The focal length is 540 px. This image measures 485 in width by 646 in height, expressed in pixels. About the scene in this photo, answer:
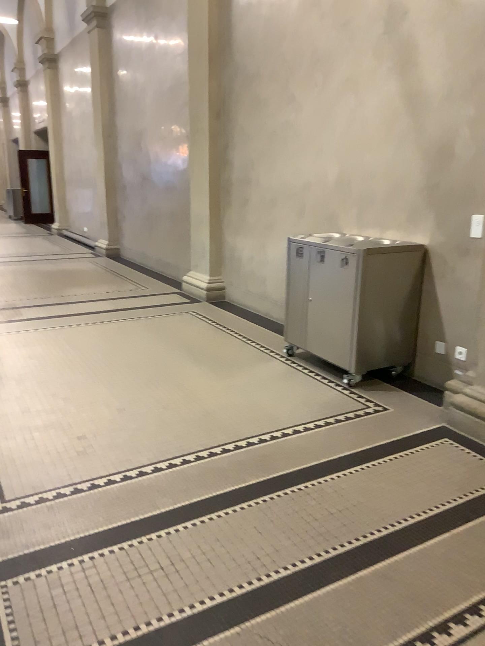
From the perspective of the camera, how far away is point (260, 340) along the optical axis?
4977 mm

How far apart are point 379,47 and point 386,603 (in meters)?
3.76

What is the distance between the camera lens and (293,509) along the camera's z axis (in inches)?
96.0

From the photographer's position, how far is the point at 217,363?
14.2 feet

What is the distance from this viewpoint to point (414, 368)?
4.11 metres

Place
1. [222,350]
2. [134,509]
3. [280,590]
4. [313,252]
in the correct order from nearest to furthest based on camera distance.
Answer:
[280,590], [134,509], [313,252], [222,350]

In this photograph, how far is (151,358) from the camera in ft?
14.5

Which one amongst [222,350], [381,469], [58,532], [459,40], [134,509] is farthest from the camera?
[222,350]

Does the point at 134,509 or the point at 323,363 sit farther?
the point at 323,363

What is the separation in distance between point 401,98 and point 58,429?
326 centimetres

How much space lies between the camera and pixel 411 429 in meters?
3.26

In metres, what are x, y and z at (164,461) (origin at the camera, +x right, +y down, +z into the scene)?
(-0.41, 0.77, 2.84)

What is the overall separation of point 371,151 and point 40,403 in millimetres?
3077

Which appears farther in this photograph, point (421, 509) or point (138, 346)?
point (138, 346)

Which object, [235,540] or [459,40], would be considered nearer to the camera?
[235,540]

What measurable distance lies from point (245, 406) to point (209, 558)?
147 centimetres

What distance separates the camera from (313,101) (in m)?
4.75

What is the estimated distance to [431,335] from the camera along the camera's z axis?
393 centimetres

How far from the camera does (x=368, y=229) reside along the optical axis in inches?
171

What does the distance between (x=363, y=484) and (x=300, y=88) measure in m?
3.64

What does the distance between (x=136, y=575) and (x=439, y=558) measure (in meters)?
1.19

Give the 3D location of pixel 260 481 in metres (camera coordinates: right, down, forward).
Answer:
(0.09, 0.82, 2.66)

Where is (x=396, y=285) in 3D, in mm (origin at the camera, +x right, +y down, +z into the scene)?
(1163, -231, 4027)
